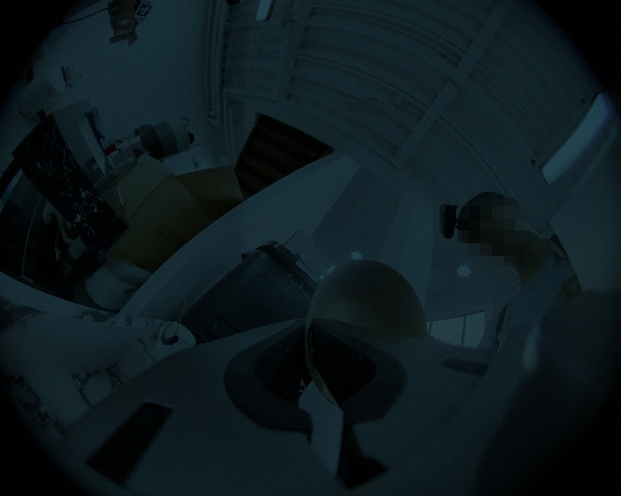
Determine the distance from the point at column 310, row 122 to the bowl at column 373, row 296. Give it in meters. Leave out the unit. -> 1.99
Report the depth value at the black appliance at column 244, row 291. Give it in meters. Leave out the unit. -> 0.61
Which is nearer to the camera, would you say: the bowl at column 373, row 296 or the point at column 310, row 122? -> bowl at column 373, row 296
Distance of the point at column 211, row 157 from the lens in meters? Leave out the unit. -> 2.70
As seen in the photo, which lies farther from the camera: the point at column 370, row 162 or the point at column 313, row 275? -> point at column 370, row 162
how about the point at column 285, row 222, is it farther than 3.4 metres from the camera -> No.
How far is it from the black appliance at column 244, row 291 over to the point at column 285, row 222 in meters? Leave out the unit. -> 0.90
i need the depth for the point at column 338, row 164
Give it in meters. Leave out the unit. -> 1.51
